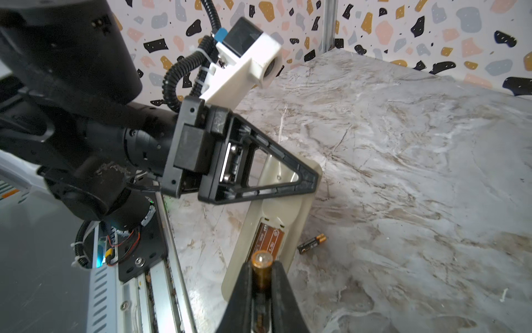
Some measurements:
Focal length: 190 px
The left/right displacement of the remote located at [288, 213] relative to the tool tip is 2.3 cm to the right.
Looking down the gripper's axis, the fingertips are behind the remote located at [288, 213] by 5.6 cm.
